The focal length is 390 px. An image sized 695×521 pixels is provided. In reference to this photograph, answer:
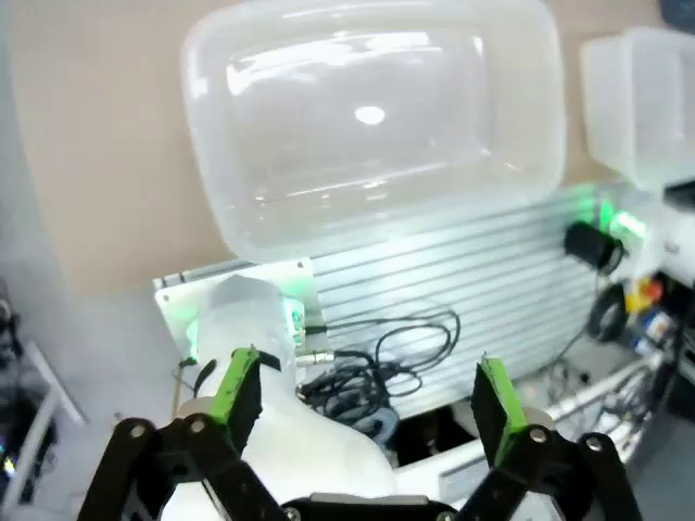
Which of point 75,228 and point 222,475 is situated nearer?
point 222,475

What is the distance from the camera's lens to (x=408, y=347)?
705mm

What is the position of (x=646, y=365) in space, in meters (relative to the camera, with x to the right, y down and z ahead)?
(0.816, 0.270, 0.829)

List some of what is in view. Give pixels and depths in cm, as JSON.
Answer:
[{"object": "ribbed metal base plate", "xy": [456, 272], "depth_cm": 66.9}]

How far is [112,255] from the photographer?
38.4 cm

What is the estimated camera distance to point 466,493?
2.557ft

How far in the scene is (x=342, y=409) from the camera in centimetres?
69.2

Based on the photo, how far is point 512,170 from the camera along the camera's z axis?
1.310ft

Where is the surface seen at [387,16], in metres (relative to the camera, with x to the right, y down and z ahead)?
(0.041, -0.259, 0.351)

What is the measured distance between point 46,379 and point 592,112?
6.410ft

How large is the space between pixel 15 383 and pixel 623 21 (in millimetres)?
2282

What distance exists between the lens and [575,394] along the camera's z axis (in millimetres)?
816

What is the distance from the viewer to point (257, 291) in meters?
0.55

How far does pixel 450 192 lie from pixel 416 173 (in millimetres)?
60

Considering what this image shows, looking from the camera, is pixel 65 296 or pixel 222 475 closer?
pixel 222 475

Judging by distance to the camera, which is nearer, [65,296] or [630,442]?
[630,442]

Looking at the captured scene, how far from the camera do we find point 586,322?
823mm

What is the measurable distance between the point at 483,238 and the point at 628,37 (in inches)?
16.27
